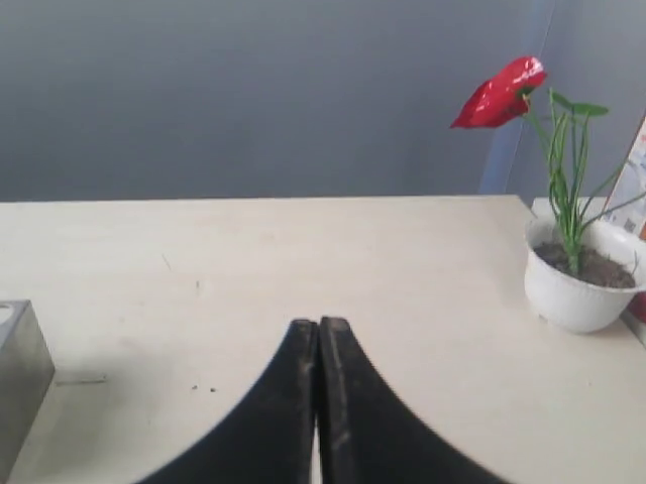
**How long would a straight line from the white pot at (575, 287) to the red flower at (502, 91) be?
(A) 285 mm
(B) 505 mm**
(A) 285 mm

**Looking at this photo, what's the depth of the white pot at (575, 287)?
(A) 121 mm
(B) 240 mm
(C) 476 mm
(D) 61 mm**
(C) 476 mm

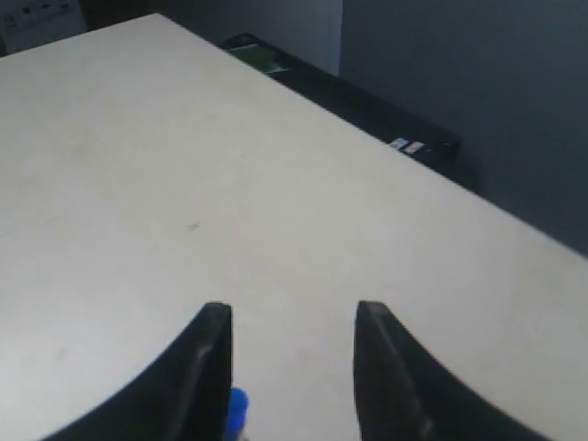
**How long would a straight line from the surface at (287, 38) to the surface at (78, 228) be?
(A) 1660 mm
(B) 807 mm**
(B) 807 mm

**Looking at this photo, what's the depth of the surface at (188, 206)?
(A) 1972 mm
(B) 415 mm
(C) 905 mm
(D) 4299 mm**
(B) 415 mm

